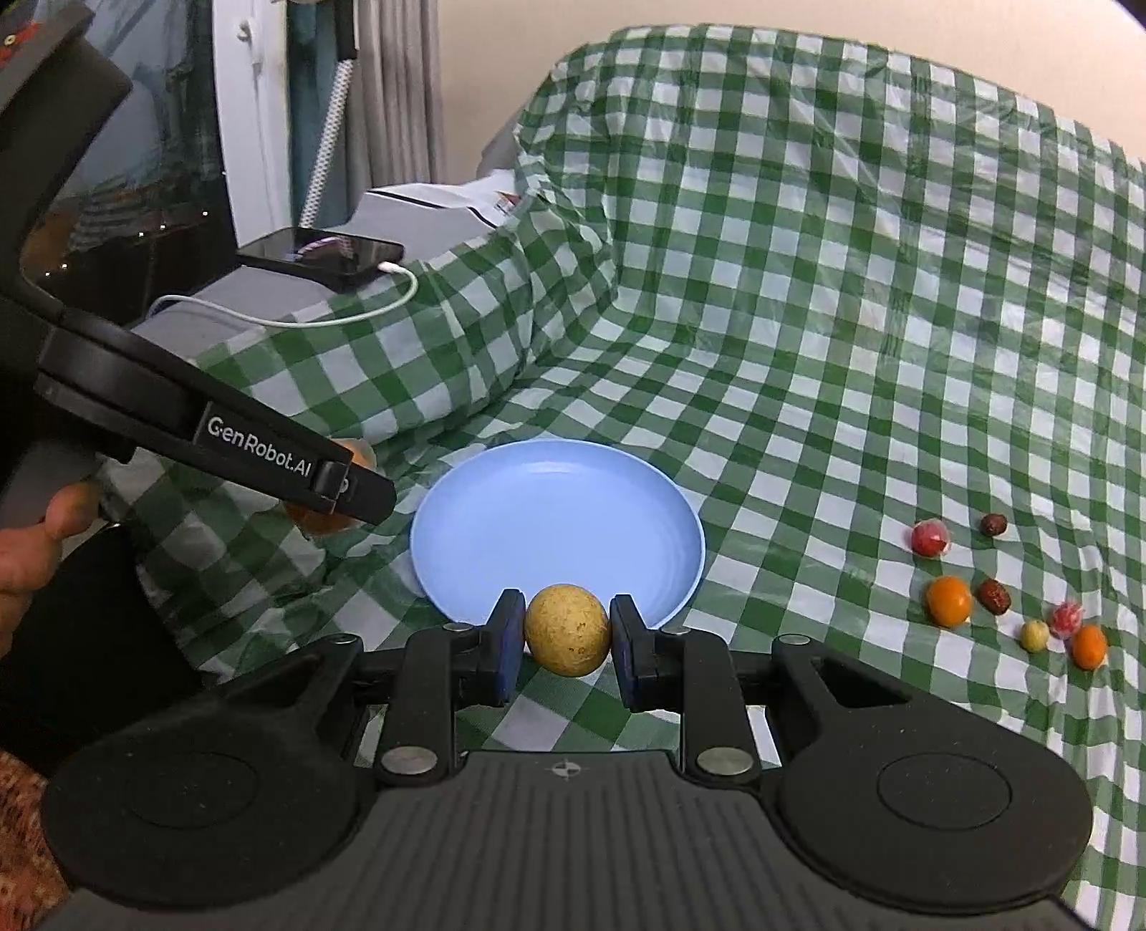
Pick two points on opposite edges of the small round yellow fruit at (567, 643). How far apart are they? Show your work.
True span: about 2.3 cm
Edges: (567, 584), (567, 677)
Span in the image = 677 - 584 = 93 px
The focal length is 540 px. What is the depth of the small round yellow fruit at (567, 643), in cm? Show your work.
Depth = focal length * true span / span in the image = 540 * 2.3 / 93 = 13.4 cm
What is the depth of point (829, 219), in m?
0.528
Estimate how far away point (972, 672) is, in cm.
28.3
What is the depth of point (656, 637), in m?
0.106
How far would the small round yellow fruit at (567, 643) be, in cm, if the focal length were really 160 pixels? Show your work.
Depth = focal length * true span / span in the image = 160 * 2.3 / 93 = 4.0 cm
